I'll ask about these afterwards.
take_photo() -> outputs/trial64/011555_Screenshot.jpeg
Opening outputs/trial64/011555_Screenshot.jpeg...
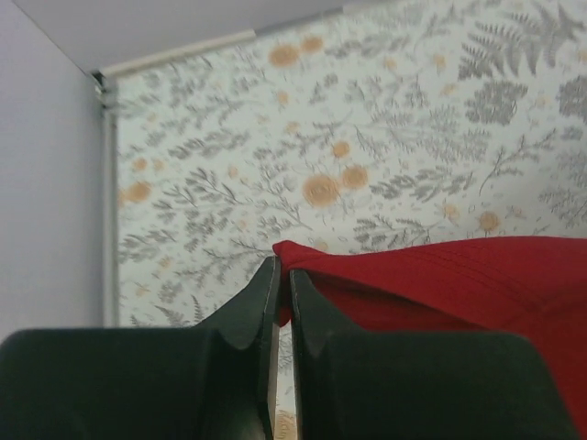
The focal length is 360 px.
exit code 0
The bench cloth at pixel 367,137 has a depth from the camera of 41 centimeters.
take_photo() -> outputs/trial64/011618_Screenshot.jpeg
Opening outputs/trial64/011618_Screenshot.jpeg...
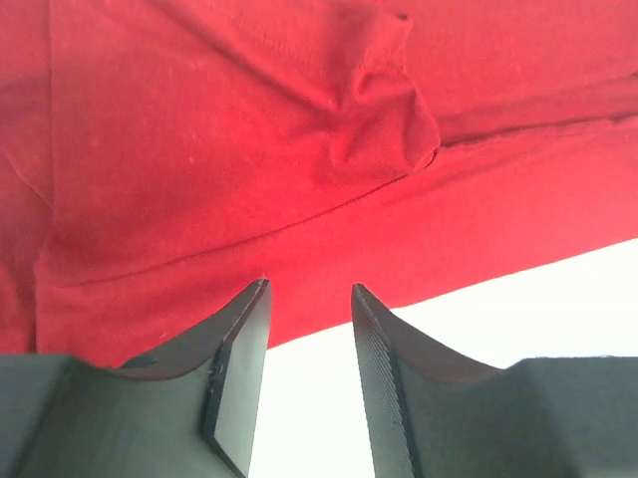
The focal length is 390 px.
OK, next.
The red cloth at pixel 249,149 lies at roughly 21 centimeters from the camera.
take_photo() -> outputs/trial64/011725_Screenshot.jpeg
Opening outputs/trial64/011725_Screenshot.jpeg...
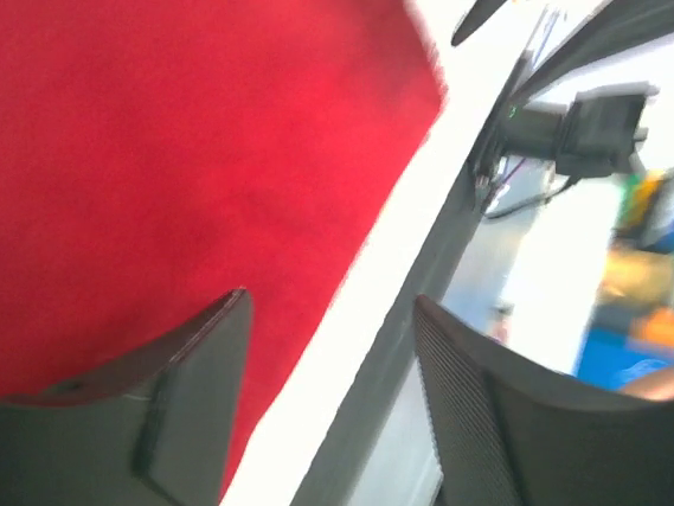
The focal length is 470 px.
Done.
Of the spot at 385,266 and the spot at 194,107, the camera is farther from the spot at 385,266.
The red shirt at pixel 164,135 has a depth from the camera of 15 centimeters.
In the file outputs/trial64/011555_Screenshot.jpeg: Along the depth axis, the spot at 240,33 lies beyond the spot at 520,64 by 9 centimeters.
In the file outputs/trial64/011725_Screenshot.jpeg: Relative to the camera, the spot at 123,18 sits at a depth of 13 centimeters.
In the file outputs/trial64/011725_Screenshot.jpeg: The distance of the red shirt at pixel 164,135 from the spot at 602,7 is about 16 centimeters.
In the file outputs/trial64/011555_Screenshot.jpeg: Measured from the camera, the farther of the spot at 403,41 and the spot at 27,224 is the spot at 403,41.
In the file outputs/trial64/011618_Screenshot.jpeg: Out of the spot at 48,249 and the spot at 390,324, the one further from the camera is the spot at 48,249.
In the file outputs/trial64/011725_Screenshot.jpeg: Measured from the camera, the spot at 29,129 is 11 centimeters away.
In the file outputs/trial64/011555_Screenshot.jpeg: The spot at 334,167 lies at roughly 41 centimeters from the camera.
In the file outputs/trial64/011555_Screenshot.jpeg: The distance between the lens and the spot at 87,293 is 41 centimeters.
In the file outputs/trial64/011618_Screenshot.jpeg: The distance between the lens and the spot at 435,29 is 22 centimeters.
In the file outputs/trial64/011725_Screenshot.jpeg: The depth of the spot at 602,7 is 16 centimeters.
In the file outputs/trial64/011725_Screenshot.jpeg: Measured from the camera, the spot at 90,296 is 14 centimeters away.
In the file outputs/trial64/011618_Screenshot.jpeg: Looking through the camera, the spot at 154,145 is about 19 centimeters away.
